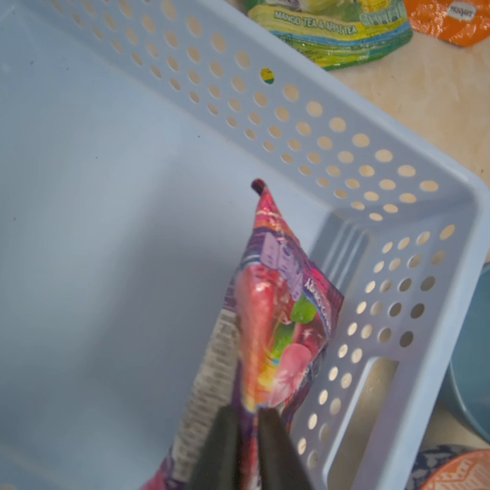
[request] With the basket located at x=60, y=138 as the goal, is the required motion of the orange bag located at x=460, y=23 to the left or to the right in the image?
A: right B: left
[reply] B
[request] Does forward motion of 20 centimetres put the gripper's fingertips on the far side of the point level with the orange bag located at x=460, y=23?
A: No B: Yes
[reply] A
[request] To reach the orange bag located at x=460, y=23, which vertical direction in the picture must the basket located at x=60, y=138 travel?
A: up B: down
[reply] A
